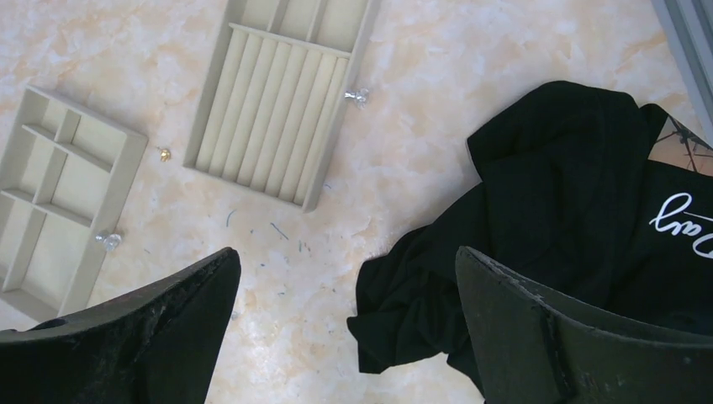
(1) What's nearer the fingertips, the beige compartment tray near (59, 194) or the slotted tray near (277, 93)?
Solution: The slotted tray.
(2) How far do I shift left or right to line up with the black cloth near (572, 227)?
Solution: Right 16.7 centimetres.
(3) how much further does the gripper need to advance to be level with the black cloth
Solution: 8.2 centimetres.
